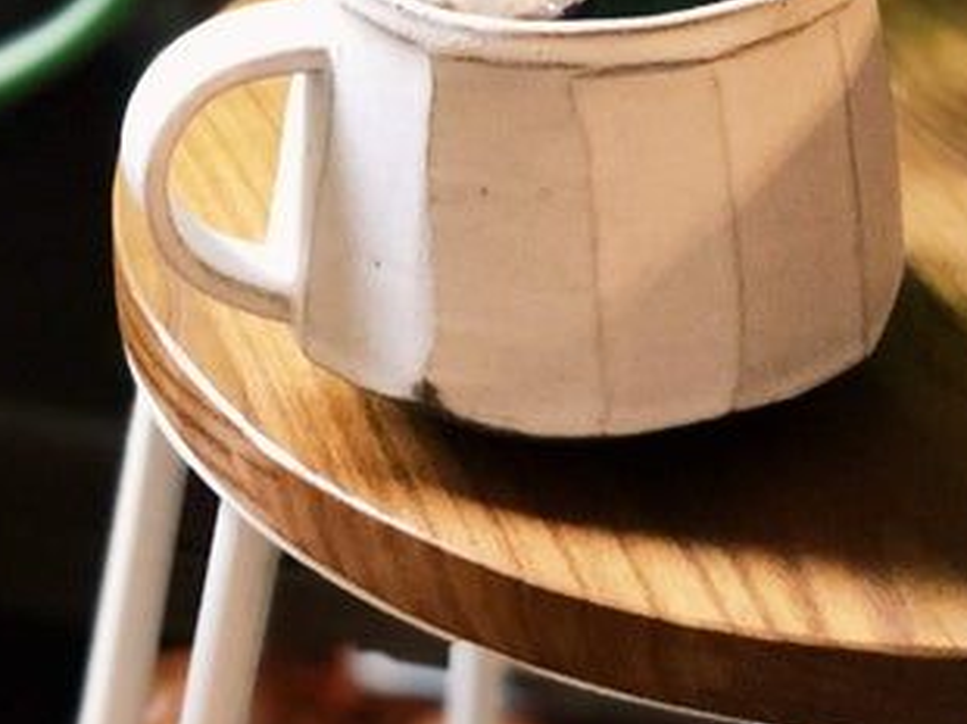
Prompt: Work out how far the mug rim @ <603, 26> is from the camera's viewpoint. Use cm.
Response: 73.4 cm

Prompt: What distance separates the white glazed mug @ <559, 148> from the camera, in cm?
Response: 73.6 cm

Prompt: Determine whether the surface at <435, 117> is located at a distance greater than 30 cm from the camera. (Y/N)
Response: Y

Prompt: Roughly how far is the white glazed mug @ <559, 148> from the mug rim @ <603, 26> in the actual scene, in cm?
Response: 2.0 cm

